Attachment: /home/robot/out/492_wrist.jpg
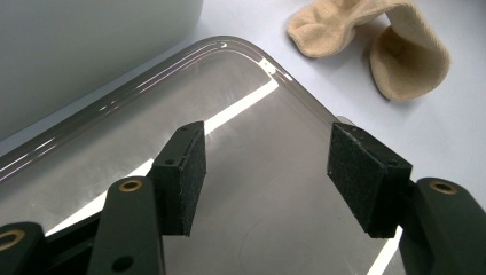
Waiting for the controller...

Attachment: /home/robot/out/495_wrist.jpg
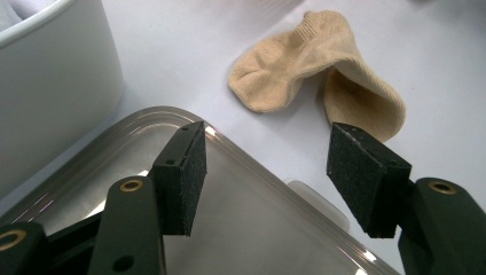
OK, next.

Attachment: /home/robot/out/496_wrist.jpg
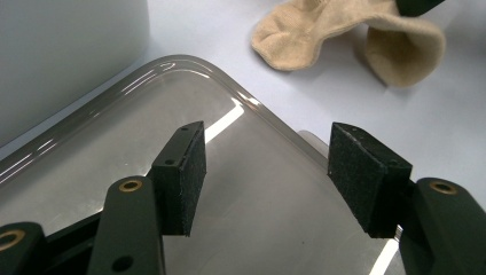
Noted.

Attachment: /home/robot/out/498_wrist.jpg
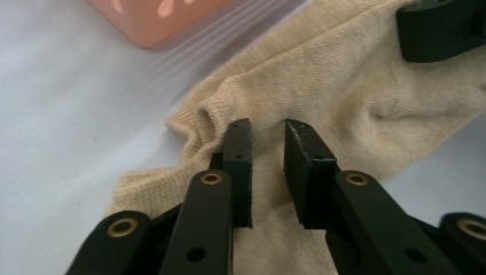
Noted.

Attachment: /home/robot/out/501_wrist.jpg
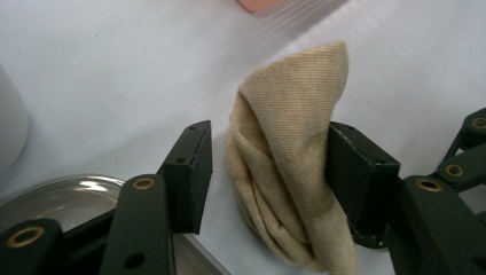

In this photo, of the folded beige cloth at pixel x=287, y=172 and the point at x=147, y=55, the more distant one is the point at x=147, y=55.
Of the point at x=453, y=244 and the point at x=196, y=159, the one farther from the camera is the point at x=196, y=159.
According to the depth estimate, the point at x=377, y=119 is 163 mm from the camera.
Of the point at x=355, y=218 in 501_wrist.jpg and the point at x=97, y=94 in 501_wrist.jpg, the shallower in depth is the point at x=355, y=218 in 501_wrist.jpg.
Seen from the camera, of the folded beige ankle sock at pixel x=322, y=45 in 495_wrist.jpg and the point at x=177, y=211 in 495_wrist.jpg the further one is the folded beige ankle sock at pixel x=322, y=45 in 495_wrist.jpg.
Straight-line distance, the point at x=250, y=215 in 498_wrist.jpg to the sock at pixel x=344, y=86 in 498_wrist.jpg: 64 mm.
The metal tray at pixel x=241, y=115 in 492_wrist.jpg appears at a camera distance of 151 mm.
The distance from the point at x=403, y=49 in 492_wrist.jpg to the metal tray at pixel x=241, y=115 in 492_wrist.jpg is 144 mm.
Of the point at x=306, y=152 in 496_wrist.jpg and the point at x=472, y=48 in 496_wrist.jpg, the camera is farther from the point at x=472, y=48 in 496_wrist.jpg.
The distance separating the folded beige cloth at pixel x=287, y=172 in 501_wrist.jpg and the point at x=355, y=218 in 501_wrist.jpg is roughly 25 mm.
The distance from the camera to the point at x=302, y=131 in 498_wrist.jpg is 84 mm.
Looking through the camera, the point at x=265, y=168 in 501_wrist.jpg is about 91 mm away.
